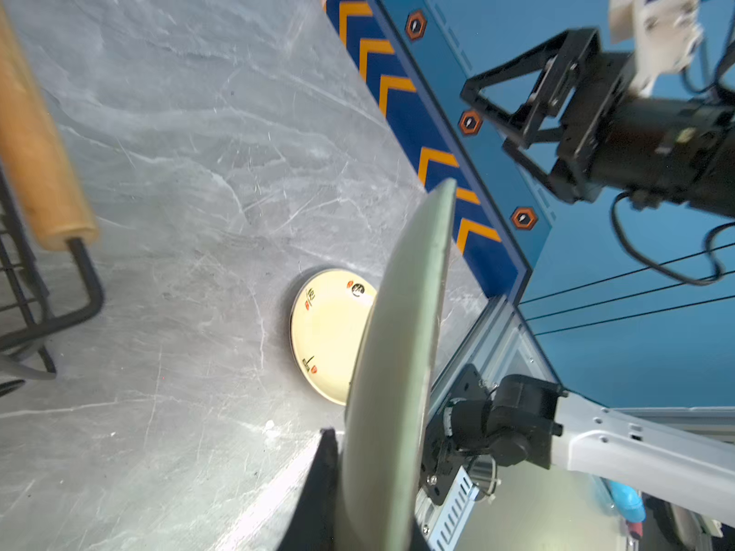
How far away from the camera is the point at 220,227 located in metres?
0.34

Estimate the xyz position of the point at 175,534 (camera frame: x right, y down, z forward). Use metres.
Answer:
(-0.155, 0.195, 0.243)

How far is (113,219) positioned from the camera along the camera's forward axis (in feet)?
0.91

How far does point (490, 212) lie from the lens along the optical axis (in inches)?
24.83

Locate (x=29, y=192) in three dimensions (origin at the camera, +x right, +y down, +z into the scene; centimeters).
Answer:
(-11.7, -2.7, 10.0)

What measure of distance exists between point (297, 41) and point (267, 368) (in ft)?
1.66

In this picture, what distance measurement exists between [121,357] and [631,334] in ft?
2.45

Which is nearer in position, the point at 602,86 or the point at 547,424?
the point at 602,86

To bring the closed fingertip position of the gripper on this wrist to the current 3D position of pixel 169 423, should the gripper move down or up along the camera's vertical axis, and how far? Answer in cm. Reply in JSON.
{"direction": "down", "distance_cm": 7.0}

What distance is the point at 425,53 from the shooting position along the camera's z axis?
58.5cm

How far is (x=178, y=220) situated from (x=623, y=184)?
0.39 metres

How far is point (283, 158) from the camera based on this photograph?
16.61 inches

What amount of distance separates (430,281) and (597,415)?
1.240 ft

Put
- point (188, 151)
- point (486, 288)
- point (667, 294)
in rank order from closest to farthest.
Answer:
point (188, 151)
point (667, 294)
point (486, 288)

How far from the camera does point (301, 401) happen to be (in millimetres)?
340

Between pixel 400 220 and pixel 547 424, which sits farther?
pixel 400 220

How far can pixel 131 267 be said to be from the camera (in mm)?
275

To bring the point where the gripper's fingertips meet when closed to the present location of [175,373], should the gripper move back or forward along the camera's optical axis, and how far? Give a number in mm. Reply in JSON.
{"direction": "forward", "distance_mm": 179}

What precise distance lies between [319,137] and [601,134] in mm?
368

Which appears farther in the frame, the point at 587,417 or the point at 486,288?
the point at 486,288

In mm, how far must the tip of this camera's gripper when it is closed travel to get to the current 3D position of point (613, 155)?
247

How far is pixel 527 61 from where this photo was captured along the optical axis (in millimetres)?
221

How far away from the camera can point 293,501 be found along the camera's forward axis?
305mm

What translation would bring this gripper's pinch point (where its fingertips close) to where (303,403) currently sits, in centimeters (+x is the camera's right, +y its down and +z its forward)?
(-6.6, 8.3, 24.5)

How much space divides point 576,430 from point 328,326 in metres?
0.29

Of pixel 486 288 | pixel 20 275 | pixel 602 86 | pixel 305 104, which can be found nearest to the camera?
pixel 602 86

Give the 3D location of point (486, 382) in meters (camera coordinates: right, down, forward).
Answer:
(0.204, 0.174, 0.550)
